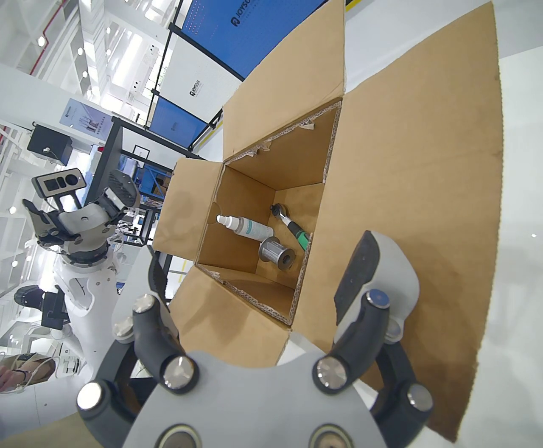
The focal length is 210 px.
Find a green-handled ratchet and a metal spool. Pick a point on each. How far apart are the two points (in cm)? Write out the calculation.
Green-handled ratchet: at (292, 225), depth ≈ 42.1 cm
Metal spool: at (274, 254), depth ≈ 39.3 cm
Offset in the image plane ≈ 6.7 cm
Depth offset = 42.1 − 39.3 = 2.8 cm
Distance = √(offset in the image plane² + depth offset²) = √(6.7² + 2.8²) = 7.3 cm
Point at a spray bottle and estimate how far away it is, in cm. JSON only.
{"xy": [245, 227], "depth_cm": 43.0}
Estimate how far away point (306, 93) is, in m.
0.243
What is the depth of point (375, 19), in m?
1.337
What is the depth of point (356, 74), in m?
1.346
